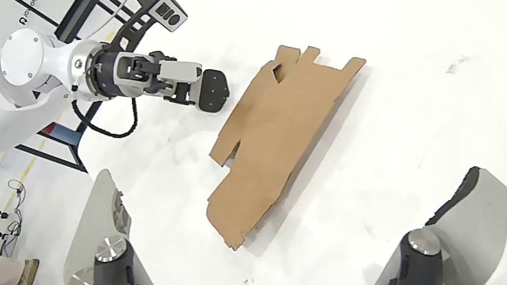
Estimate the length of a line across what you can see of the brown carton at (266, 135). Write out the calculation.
True span ≈ 21.5 cm
Edge pixels: (211, 223), (314, 62)
Span in pixels = sqrt((314 - 211)^2 + (223 - 62)^2) = 191 px
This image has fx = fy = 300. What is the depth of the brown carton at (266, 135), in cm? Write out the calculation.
Depth = focal length * true span / span in pixels = 300 * 21.5 / 191 = 33.8 cm
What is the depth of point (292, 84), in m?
0.35
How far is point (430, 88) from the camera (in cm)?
26.7
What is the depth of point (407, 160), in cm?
25.6
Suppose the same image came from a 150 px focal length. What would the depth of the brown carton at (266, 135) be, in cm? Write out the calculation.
Depth = focal length * true span / span in pixels = 150 * 21.5 / 191 = 16.9 cm
